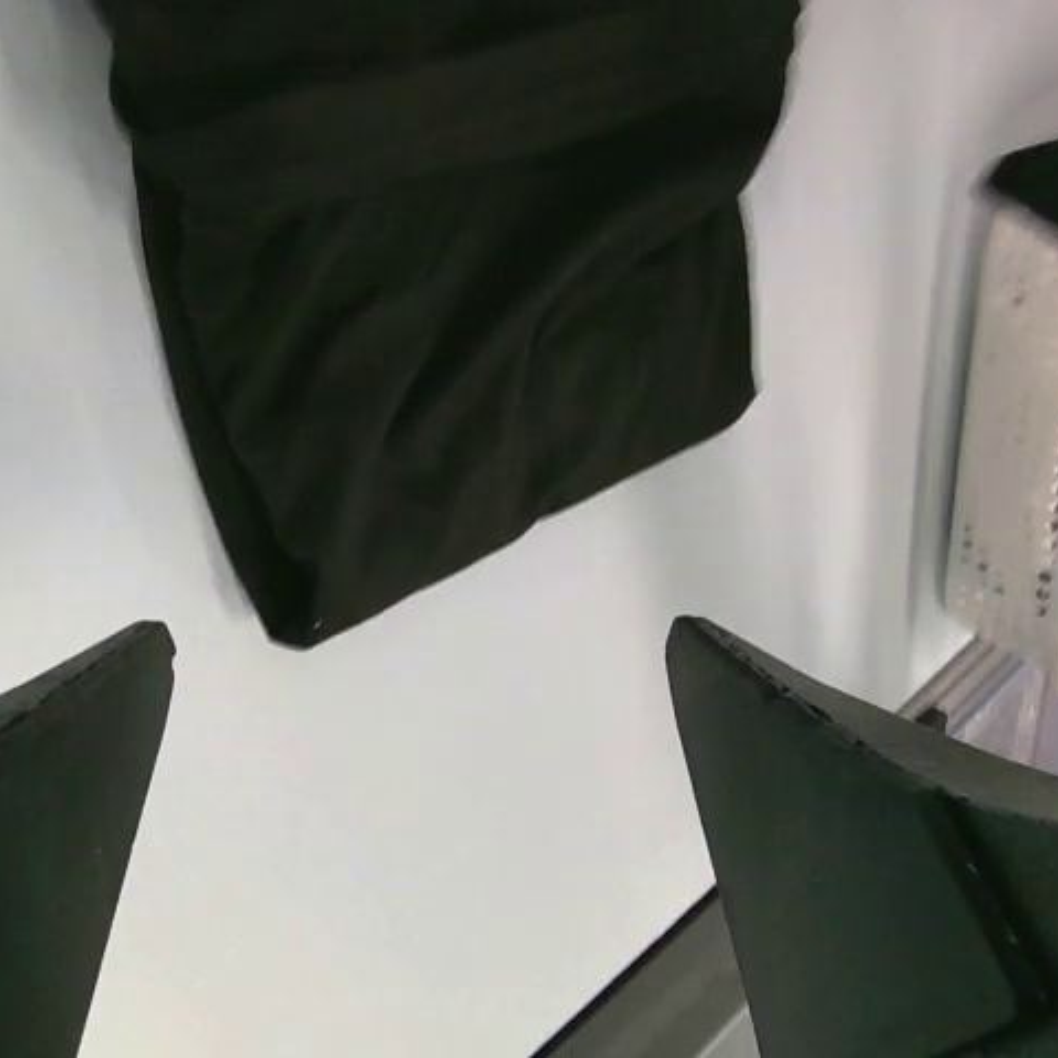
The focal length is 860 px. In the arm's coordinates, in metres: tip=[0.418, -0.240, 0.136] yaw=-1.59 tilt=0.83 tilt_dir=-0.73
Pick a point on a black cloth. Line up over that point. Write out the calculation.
Black cloth: pixel (441, 225)
Going straight down, the gripper lands at: (172, 499)
Offset right in the picture ≈ 0.078 m
Offset up in the picture ≈ 0.075 m
Picture right, in the arm's axes = (cos(yaw), sin(yaw)) = (cos(-1.59), sin(-1.59)) = (-0.019, -1.000)
Picture up, in the arm's axes = (-sin(yaw), cos(yaw)) = (1.000, -0.019)
Move = offset right · picture right + offset up · picture up = 0.078 · (-0.019, -1.000) + 0.075 · (1.000, -0.019) = (0.074, -0.079) m
Target = tip + move = (0.418, -0.240) + (0.074, -0.079) = (0.492, -0.319) m
Length of the move = √(0.074² + (-0.079)²) = 0.108 m
Lined up before the move (within 0.02 m)? 0.108 ≥ 0.02, so no
